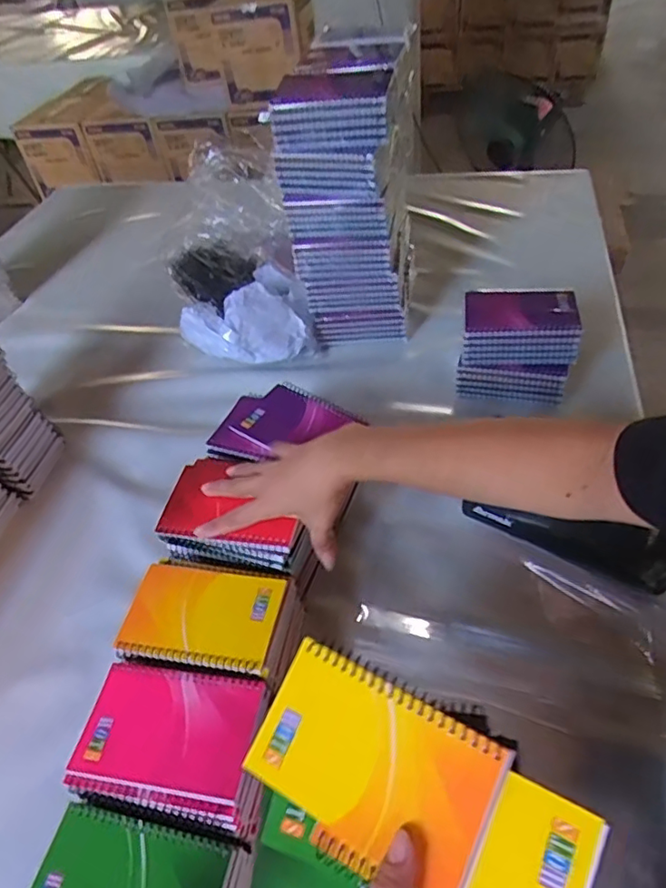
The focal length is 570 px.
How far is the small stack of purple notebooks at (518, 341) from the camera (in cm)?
72.3
